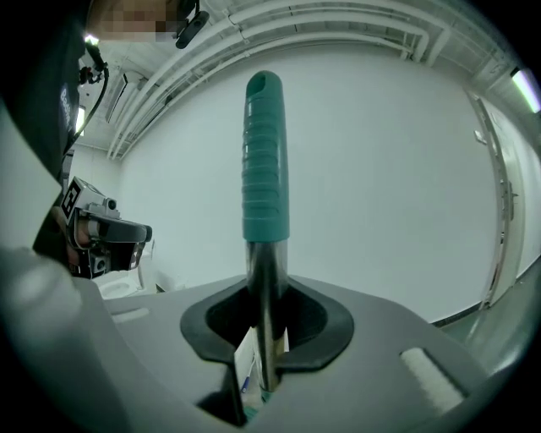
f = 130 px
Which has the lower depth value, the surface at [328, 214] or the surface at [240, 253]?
the surface at [328, 214]
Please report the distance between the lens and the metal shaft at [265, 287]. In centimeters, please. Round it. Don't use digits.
nine centimetres
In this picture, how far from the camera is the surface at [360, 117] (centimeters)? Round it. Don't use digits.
fifty-four centimetres
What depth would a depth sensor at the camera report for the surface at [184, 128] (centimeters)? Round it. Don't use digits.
one hundred six centimetres
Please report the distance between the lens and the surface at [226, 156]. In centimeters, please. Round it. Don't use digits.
eighty-four centimetres
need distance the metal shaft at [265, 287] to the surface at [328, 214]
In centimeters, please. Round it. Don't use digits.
sixty centimetres
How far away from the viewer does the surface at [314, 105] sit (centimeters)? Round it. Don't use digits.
sixty-three centimetres
